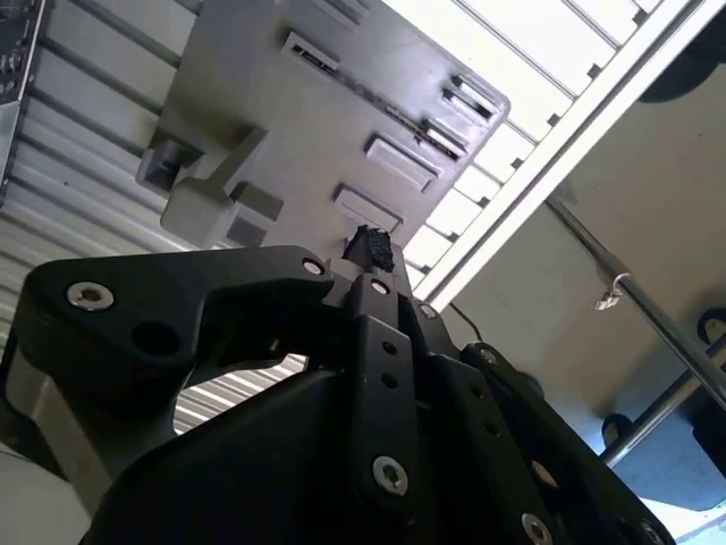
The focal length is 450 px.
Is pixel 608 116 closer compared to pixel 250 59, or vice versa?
pixel 250 59

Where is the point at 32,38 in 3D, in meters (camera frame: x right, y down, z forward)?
(-0.222, -0.157, 0.300)

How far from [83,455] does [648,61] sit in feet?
1.27

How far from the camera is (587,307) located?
4.628 feet

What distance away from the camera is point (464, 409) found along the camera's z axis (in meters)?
0.08

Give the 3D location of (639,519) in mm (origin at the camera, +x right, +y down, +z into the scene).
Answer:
(49, 44, 79)

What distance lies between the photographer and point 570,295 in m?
1.39

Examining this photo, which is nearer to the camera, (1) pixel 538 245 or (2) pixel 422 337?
(2) pixel 422 337

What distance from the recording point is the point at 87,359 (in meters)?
0.06

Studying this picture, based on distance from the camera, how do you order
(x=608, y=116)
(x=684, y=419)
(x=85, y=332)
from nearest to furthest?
1. (x=85, y=332)
2. (x=608, y=116)
3. (x=684, y=419)

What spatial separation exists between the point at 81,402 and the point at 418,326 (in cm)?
7.3

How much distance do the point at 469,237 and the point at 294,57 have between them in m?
0.20

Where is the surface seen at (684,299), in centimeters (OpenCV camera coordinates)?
(101.3, 8.7, 139.3)

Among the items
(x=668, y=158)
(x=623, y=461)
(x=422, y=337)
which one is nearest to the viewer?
(x=422, y=337)

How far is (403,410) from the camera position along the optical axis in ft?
0.25

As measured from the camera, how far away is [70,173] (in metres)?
0.36

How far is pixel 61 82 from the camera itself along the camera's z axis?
1.069 feet

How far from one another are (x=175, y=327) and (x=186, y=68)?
304mm

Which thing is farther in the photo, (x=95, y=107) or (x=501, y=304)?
(x=501, y=304)

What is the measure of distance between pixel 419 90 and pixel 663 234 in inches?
49.52

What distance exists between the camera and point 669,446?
1438 mm

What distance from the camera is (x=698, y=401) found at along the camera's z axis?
1.32 meters

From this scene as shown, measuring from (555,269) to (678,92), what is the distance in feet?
1.75
